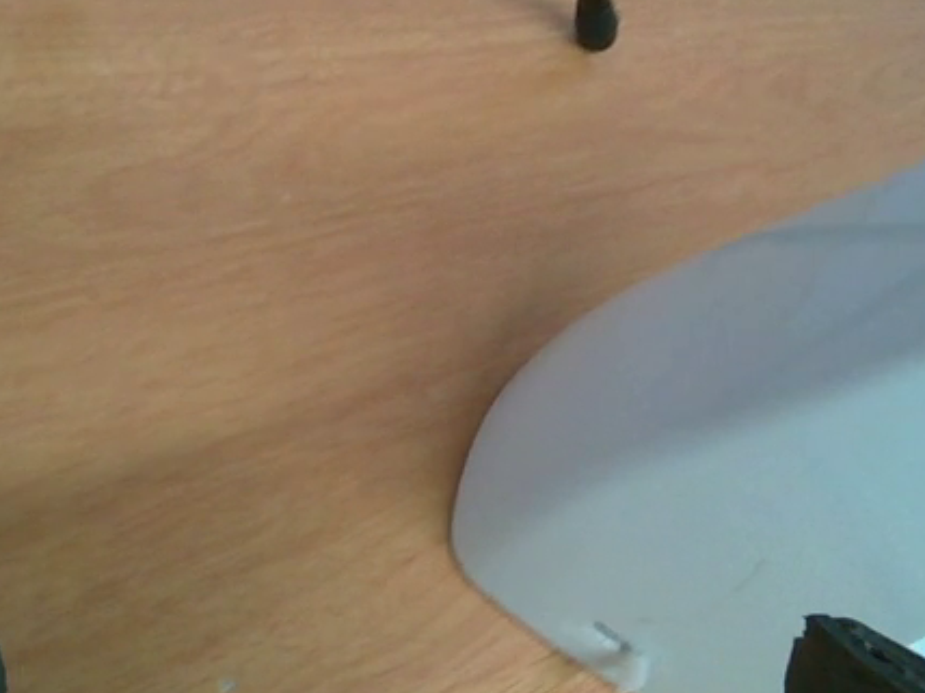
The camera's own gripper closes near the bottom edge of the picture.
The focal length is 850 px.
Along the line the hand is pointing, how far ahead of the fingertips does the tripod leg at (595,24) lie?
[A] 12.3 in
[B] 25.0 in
[A] 12.3 in
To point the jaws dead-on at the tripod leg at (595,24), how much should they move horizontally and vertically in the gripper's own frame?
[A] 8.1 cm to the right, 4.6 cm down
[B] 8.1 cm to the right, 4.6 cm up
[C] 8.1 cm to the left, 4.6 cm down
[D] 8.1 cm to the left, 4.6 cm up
[B] 8.1 cm to the right, 4.6 cm up
